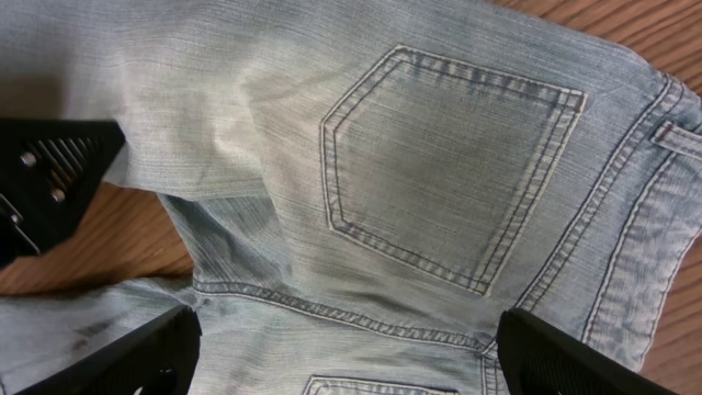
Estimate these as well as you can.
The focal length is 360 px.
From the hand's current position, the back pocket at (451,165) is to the right.
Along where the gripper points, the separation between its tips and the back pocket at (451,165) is 6 inches.
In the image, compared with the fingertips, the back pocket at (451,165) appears higher.
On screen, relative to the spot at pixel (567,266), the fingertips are lower.
